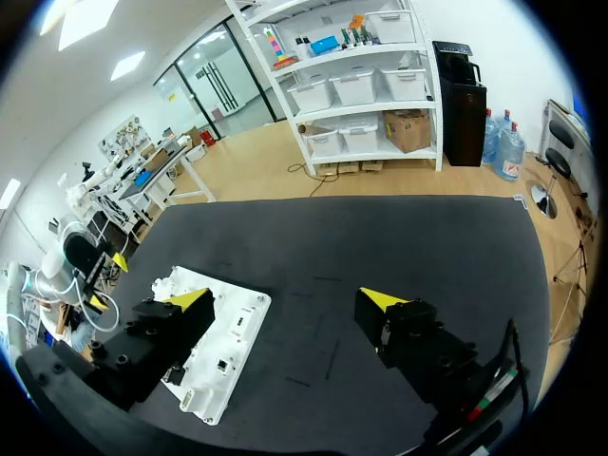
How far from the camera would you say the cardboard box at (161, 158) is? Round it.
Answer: ~156 centimeters.
